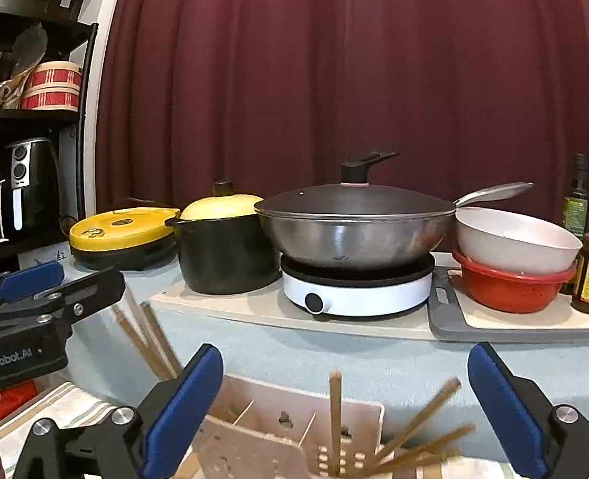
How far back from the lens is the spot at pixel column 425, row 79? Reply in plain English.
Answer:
It's roughly 73.5cm from the lens.
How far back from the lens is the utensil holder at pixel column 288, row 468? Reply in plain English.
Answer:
It's roughly 21.6cm from the lens.
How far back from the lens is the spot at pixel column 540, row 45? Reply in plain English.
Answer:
It's roughly 58.5cm from the lens.
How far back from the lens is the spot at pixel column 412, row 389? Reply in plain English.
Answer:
It's roughly 35.5cm from the lens.
